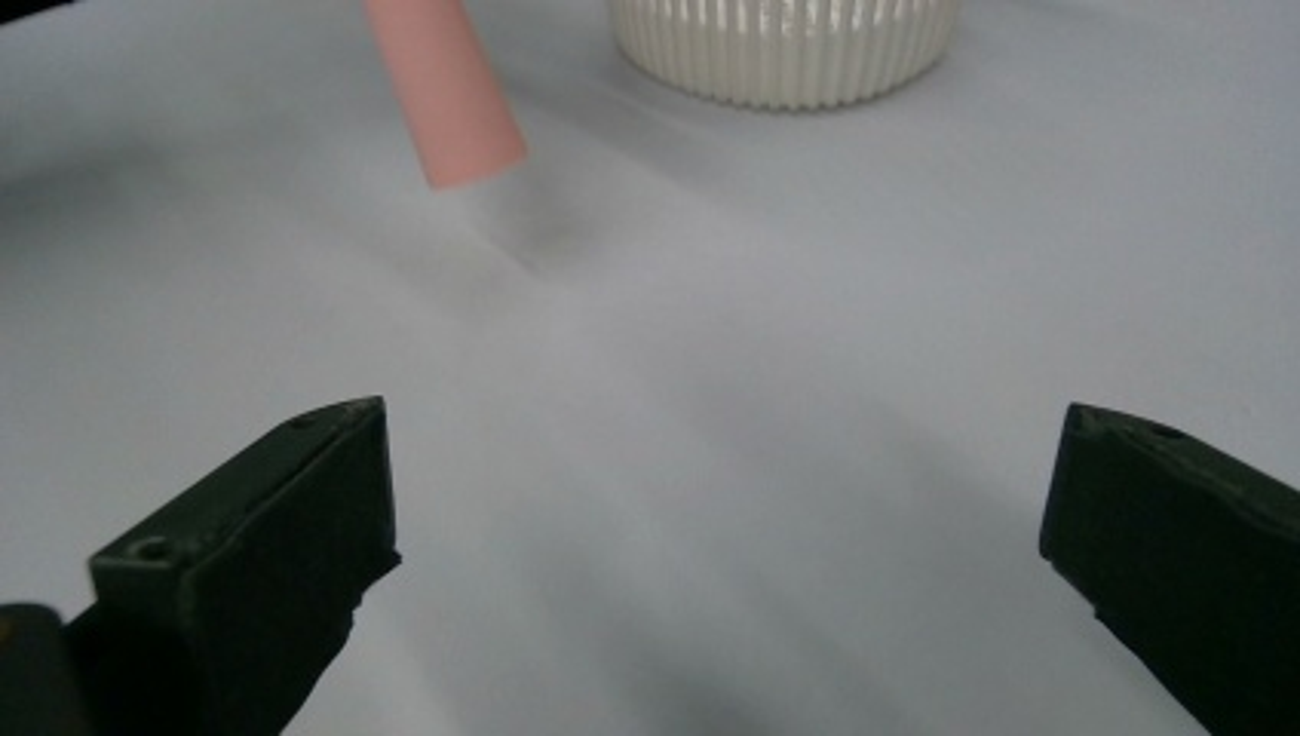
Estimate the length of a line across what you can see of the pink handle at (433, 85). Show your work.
Physical span ≈ 2.5 cm
Edge pixels: (400, 98), (489, 65)
Apparent span = √((489 - 400)² + (98 - 65)²) = 95 px
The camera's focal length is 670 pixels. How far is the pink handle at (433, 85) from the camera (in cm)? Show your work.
Distance = focal length · physical span / apparent span = 670 · 2.5 / 95 = 17.6 cm
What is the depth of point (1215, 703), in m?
0.068
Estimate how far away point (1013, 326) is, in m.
0.177
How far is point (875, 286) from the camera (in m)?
0.192
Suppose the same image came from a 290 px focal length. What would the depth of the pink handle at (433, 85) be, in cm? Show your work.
Distance = focal length · physical span / apparent span = 290 · 2.5 / 95 = 7.6 cm
